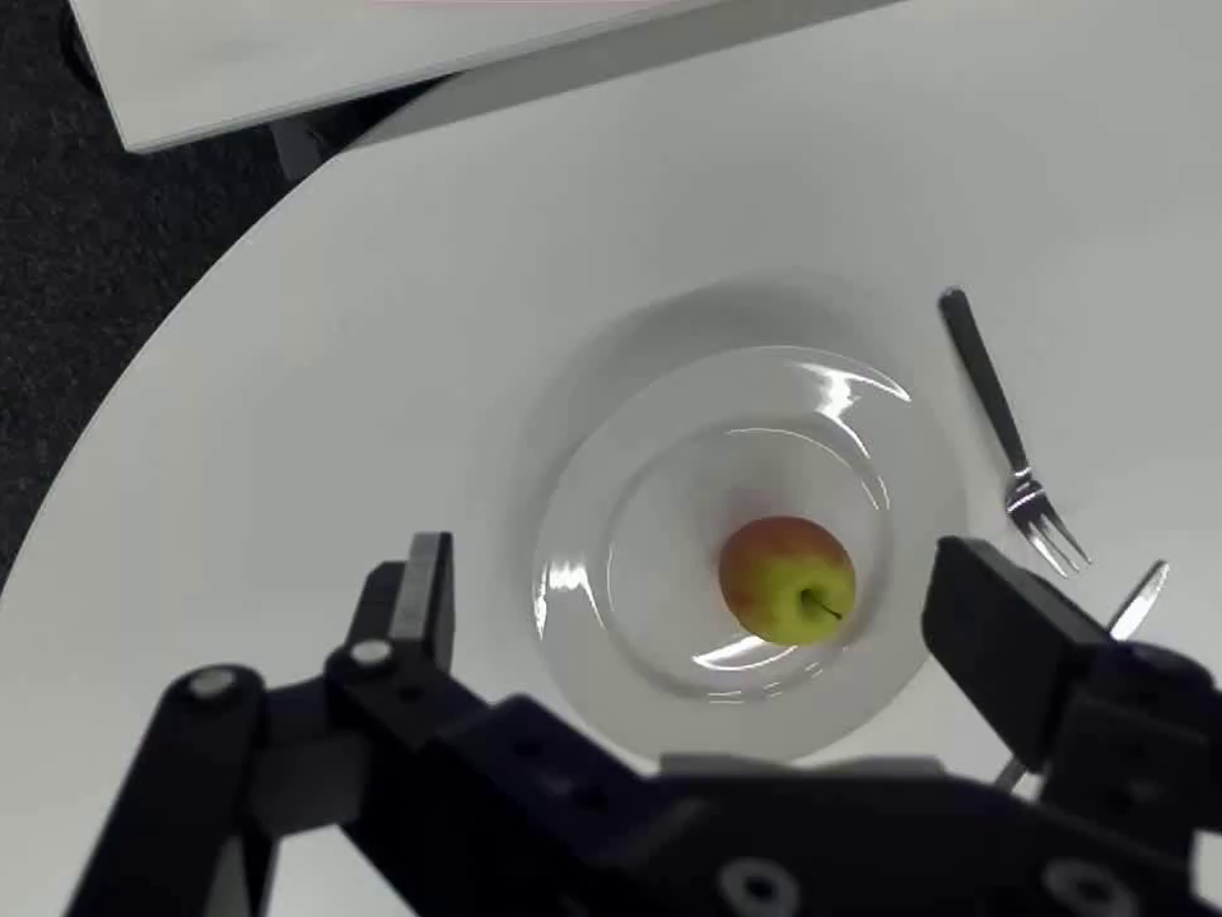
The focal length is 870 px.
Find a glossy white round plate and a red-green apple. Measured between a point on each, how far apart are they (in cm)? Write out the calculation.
Glossy white round plate: pixel (717, 381), depth: about 45.8 cm
Red-green apple: pixel (788, 580), depth: about 43.5 cm
Gap in the image plane: about 10.6 cm
Depth gap = 45.8 - 43.5 = 2.3 cm
Straight-line distance = sqrt(gap in the image plane^2 + depth gap^2) = sqrt(10.6^2 + 2.3^2) = 10.8 cm
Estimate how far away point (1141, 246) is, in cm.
49.5
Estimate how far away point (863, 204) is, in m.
0.466
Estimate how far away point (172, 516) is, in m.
0.460
